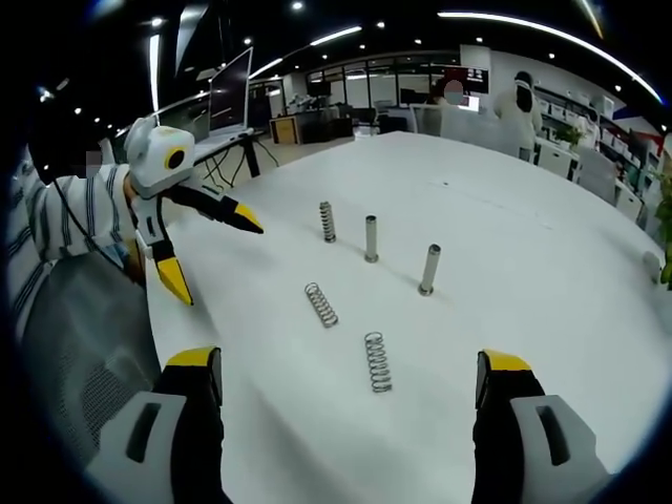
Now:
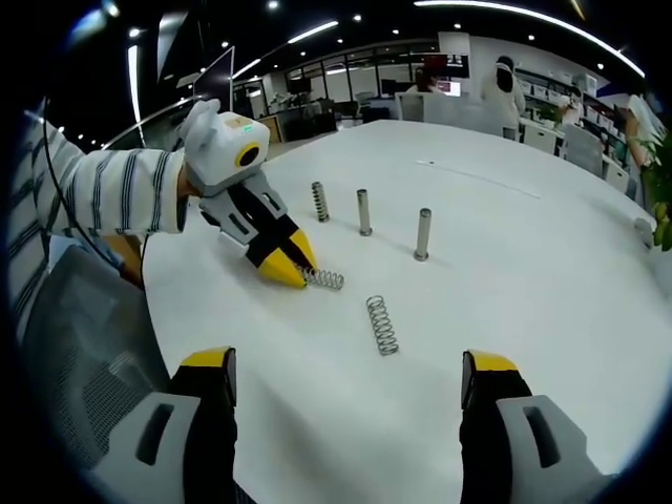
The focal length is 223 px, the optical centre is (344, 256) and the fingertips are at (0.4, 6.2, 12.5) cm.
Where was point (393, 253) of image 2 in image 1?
[397, 285]
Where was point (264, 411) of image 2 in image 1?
[256, 418]
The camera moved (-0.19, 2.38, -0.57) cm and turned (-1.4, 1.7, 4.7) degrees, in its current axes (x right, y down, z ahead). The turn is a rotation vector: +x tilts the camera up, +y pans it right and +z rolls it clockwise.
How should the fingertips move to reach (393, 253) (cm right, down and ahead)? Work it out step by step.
Same point in image 1: (397, 285)
Lens distortion: small
Corrected for the turn = (397, 285) rotated by (1.4, -1.7, -4.7) degrees = (392, 275)
Shift in y = 275 - 253 = 22 px
Pixels from centre = 275 - 256 = 19 px
Depth = (focal length * move down - pixels from centre * move ahead) / shift = (223 * 2.38 - 19 * (-0.57)) / 22 = (530.74 - (-10.83)) / 22 = 541.57 / 22 = 24.6 cm
Right of the camera = (x - centre x) * depth / focal length = (393 - 344) * 24.6 / 223 = 5.4 cm
Down from the camera = (y - centre y) * depth / focal length = (253 - 256) * 24.6 / 223 = -0.3 cm
Offset = (right, down, depth) - fingertips = (5.4, -0.3, 24.6) - (0.4, 6.2, 12.5) = (5.0, -6.5, 12.1) cm
Between the fingers? no
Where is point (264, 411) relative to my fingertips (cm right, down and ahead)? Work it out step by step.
Same point in image 1: (256, 418)
Lens distortion: too large to triangulate
Estimated depth ~ 13.3 cm
Right of the camera ~ -6.2 cm
Down from the camera ~ 11.9 cm
Offset = (right, down, depth) - fingertips = (-6.2, 11.9, 13.3) - (0.4, 6.2, 12.5) = (-6.6, 5.7, 0.8) cm
Between the fingers? no
